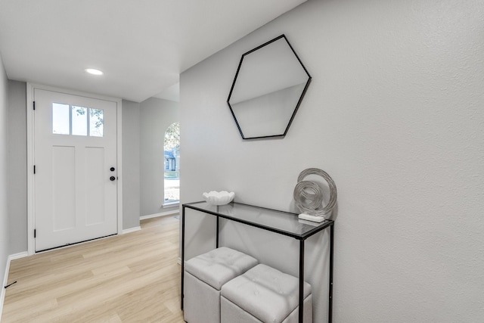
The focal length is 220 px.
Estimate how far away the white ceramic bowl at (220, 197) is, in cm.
176.5
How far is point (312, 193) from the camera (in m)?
1.30
